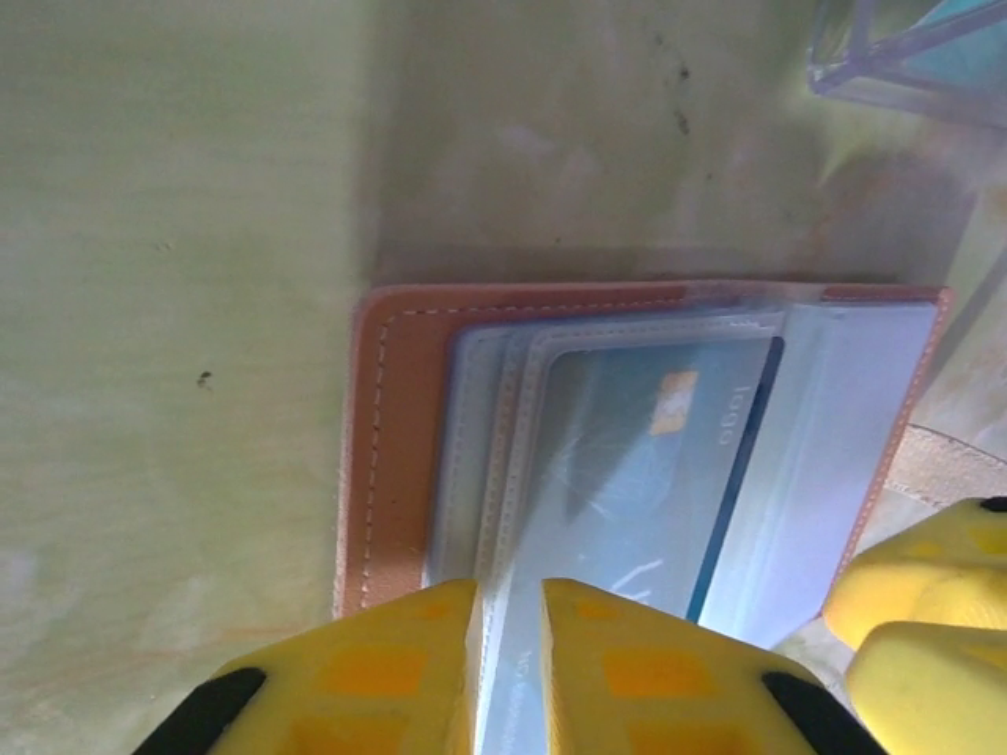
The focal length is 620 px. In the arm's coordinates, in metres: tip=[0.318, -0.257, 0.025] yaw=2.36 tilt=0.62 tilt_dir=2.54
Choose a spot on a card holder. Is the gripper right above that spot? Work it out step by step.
Card holder: at (394, 456)
Going straight down, the gripper lands at: (508, 567)
Offset right in the image ≈ -0.015 m
Offset up in the image ≈ 0.021 m
Image right, in the arm's axes = (cos(yaw), sin(yaw)) = (cos(2.36), sin(2.36)) = (-0.710, 0.704)
Image up, in the arm's axes = (-sin(yaw), cos(yaw)) = (-0.704, -0.710)
Move = offset right × image right + offset up × image up = -0.015 × (-0.710, 0.704) + 0.021 × (-0.704, -0.710) = (-0.004, -0.025) m
Target = tip + move = (0.318, -0.257) + (-0.004, -0.025) = (0.314, -0.282) m
Distance to move = √((-0.004)² + (-0.025)²) = 0.025 m
Lined up (within 0.02 m)? 0.025 ≥ 0.02, so no
